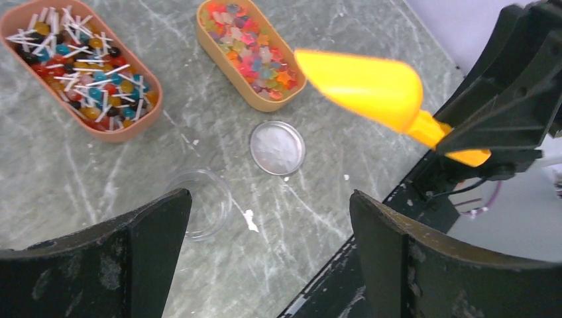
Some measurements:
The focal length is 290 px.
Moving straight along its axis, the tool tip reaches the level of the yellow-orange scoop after 9.5 cm.
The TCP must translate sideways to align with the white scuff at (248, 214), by 3.9 cm to the left.
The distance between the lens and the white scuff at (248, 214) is 40.0 cm.
